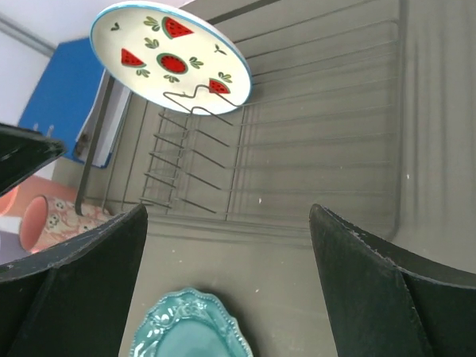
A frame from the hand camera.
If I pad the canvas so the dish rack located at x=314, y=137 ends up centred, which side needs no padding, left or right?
Left

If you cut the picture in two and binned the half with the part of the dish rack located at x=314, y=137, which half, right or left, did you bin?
Right

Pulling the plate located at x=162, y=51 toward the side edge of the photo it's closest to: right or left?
Left

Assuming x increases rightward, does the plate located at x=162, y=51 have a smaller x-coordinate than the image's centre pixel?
Yes

